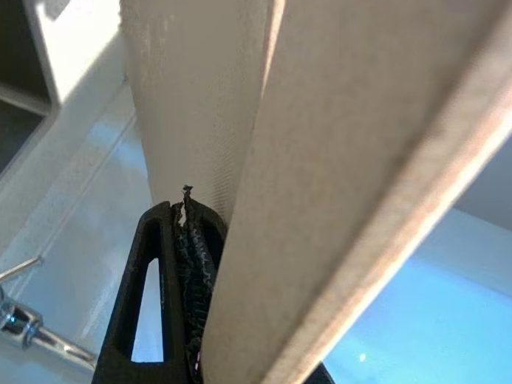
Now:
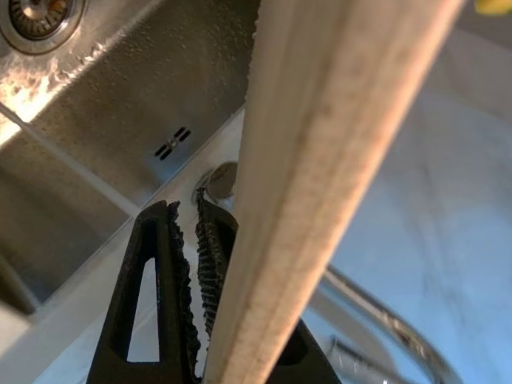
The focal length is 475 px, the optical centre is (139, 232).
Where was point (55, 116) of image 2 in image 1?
out of view
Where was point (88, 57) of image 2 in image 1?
out of view
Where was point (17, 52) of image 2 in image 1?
out of view
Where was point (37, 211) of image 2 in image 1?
out of view
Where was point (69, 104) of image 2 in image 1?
out of view
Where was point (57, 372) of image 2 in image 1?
out of view
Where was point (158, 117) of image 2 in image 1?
out of view
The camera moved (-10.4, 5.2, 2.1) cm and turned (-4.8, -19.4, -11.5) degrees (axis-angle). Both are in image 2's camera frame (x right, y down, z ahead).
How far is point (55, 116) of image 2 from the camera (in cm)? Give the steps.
Same point in image 1: out of view, so can't triangulate
Depth ≈ 60.3 cm
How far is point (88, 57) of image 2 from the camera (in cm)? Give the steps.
Same point in image 1: out of view, so can't triangulate
Depth ≈ 61.2 cm
